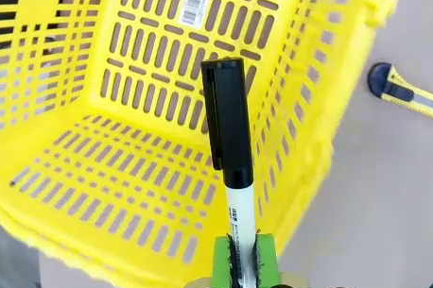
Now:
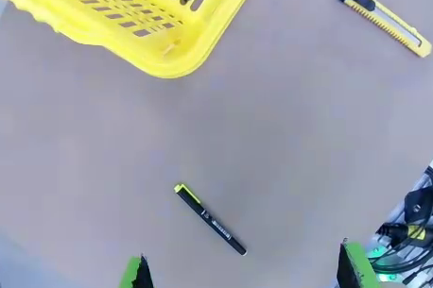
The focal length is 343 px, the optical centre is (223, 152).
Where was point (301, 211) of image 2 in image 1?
[363, 283]
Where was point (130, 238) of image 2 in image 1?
out of view
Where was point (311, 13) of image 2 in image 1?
[348, 117]
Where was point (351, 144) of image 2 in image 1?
[403, 224]
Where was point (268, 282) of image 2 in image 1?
out of view
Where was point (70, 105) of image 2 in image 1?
hidden
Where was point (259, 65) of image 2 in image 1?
hidden
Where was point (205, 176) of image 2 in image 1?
hidden
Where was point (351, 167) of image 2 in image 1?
[405, 241]
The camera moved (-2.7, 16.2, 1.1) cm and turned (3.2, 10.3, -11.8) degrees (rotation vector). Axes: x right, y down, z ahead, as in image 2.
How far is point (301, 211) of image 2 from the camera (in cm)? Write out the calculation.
In image 1: (363, 283)
Lens distortion: too large to triangulate
Depth by eye ≈ 43.7 cm
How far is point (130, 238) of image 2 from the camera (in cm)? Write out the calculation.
In image 1: out of view, so can't triangulate
Depth by eye ≈ 46.2 cm
